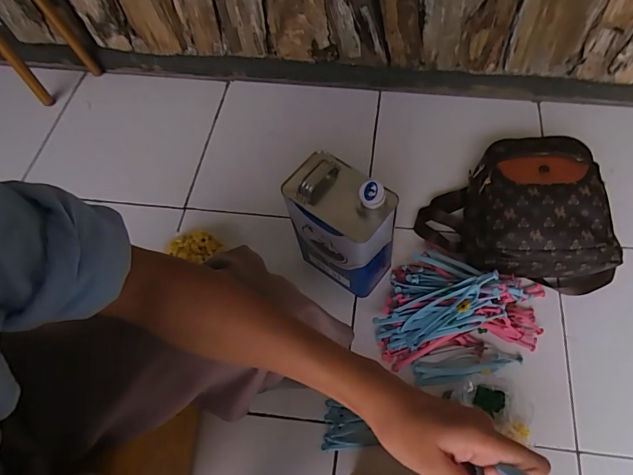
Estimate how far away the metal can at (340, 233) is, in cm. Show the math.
Endpoints: (280, 186), (391, 262)
Real size ~ 23.9 cm
Size in pixels = sqrt((391 - 280)**2 + (262 - 186)**2) = 135 px
Focal length ~ 410 px
Depth = focal length * real size / size in pixels = 410 * 23.9 / 135 = 72.6 cm
